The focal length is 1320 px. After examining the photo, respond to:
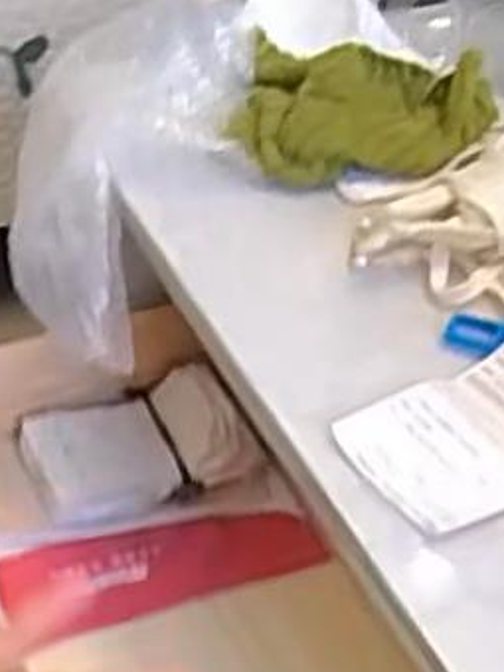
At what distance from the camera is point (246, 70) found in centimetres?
77.9

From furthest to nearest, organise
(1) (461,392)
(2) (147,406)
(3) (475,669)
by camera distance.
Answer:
1. (2) (147,406)
2. (1) (461,392)
3. (3) (475,669)

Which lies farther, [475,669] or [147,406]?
[147,406]

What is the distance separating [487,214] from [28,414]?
33.4 centimetres

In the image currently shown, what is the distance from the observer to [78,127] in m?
0.757

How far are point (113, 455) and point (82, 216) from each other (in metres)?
0.174

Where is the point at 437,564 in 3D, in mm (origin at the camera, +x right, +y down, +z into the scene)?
(74, 92, 530)

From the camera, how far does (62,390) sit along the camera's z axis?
2.751 ft

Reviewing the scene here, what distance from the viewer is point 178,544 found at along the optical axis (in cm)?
79.9

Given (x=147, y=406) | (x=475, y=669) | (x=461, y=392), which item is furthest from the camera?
(x=147, y=406)

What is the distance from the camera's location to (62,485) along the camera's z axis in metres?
0.803

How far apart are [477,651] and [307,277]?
0.253 meters

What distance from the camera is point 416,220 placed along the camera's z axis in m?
0.678

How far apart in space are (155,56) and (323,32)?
0.147 meters

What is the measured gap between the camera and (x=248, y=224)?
28.53 inches

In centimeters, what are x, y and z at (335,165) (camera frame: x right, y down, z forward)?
(4.5, -9.3, 72.5)

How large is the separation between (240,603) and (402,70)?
32.8 cm

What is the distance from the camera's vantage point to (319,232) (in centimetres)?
71.3

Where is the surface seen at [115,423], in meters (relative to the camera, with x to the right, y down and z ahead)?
(-0.088, 0.057, 0.849)

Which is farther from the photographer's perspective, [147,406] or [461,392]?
[147,406]

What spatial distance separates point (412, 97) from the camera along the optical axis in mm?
776

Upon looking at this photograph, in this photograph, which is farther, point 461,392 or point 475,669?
point 461,392

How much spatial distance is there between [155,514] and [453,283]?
25.5cm
